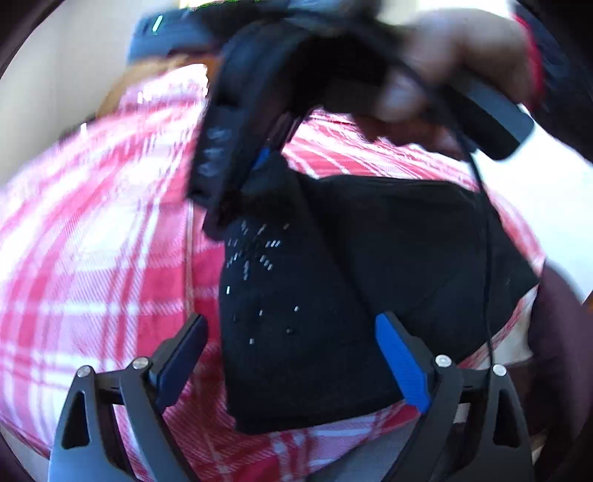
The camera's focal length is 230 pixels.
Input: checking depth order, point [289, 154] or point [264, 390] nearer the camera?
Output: point [264, 390]
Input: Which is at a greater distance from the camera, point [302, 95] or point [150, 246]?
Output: point [150, 246]
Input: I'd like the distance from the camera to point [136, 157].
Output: ~31.3 cm
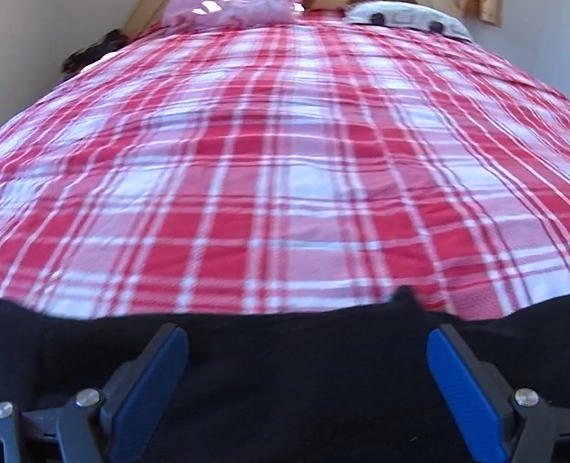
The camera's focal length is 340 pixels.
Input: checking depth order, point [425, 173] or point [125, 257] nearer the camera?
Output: point [125, 257]
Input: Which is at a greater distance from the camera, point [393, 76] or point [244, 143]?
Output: point [393, 76]
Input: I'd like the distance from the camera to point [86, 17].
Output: ~135.1 cm
